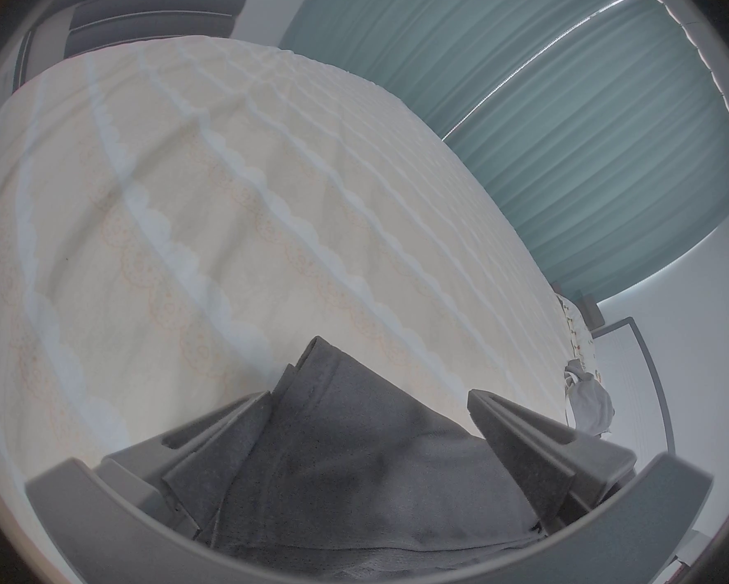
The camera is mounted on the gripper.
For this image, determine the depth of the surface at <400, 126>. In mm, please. Roughly 489 millimeters.
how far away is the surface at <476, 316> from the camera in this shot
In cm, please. Around 24.3 centimeters.
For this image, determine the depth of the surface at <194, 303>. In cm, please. 8.7 centimeters.
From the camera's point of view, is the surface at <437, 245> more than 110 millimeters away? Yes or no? Yes.
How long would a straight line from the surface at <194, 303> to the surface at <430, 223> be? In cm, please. Roughly 27.3 centimeters.
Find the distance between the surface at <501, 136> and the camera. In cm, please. 98.5 centimeters, roughly.
